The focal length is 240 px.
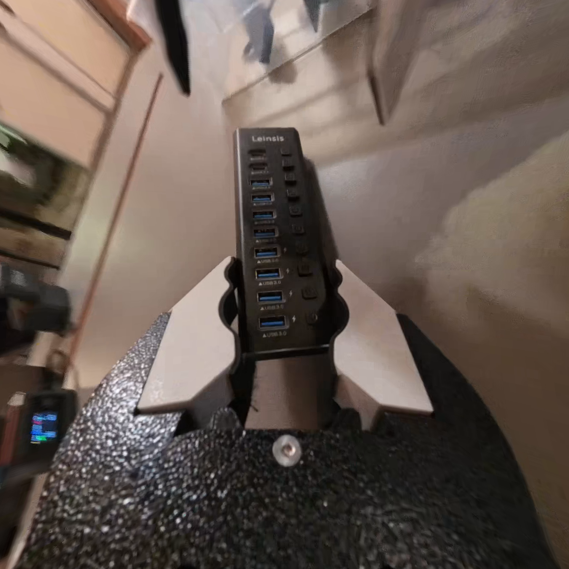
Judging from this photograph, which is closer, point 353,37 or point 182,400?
point 182,400

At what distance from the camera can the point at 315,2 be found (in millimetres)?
196

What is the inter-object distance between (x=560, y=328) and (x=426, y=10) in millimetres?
226

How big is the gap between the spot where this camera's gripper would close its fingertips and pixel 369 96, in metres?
0.141

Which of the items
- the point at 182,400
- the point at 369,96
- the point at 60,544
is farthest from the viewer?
the point at 369,96

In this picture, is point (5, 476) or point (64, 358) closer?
point (5, 476)

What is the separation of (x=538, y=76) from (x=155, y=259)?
1.083 ft

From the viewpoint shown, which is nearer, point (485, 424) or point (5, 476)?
point (485, 424)

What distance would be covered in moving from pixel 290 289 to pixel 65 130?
450.7cm

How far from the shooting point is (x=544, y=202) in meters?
0.108

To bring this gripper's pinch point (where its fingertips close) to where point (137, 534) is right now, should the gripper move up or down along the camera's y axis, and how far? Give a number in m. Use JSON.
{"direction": "down", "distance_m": 0.056}

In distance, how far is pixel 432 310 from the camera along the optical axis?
119 mm

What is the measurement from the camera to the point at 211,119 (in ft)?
0.970

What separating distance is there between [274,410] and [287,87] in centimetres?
28.3

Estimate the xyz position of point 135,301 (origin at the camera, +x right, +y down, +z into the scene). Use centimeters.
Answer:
(-17.2, 2.0, 27.6)

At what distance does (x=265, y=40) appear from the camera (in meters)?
0.225

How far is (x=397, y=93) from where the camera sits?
165mm

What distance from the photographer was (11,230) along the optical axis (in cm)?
272.4

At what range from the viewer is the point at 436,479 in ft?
0.150

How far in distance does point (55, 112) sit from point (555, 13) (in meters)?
4.598

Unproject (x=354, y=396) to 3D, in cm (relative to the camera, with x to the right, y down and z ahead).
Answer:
(2.0, 3.2, 6.8)

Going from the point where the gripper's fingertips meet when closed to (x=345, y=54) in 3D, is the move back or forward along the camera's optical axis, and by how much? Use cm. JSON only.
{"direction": "forward", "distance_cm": 5.0}

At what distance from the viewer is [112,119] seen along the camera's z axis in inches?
128.70

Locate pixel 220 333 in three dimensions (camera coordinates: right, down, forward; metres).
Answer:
(-0.022, 0.017, 0.082)

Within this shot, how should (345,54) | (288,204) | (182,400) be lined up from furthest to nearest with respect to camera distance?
(345,54), (288,204), (182,400)

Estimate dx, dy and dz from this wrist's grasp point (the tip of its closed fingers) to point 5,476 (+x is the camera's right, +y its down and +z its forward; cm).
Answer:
(-25.9, 19.4, 6.9)

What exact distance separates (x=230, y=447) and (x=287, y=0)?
304mm
